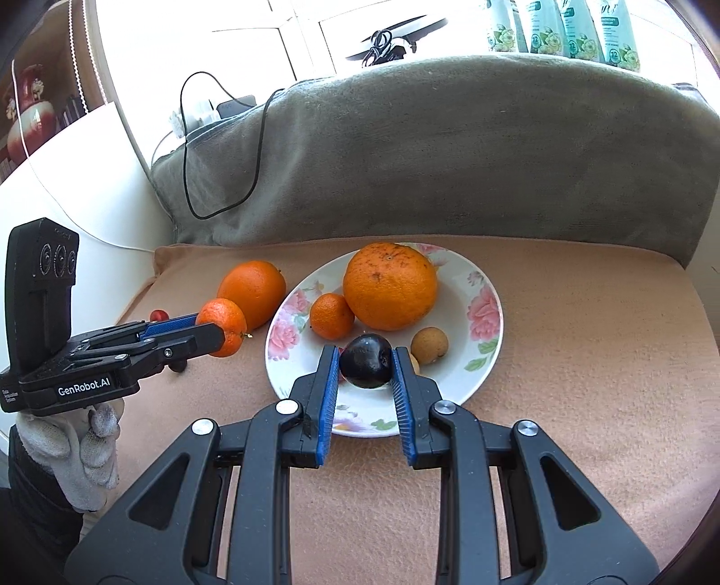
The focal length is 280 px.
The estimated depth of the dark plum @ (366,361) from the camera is 0.113 metres.
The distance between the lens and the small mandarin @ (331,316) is 0.212 metres.
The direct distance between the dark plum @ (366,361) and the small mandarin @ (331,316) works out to 0.102 metres.
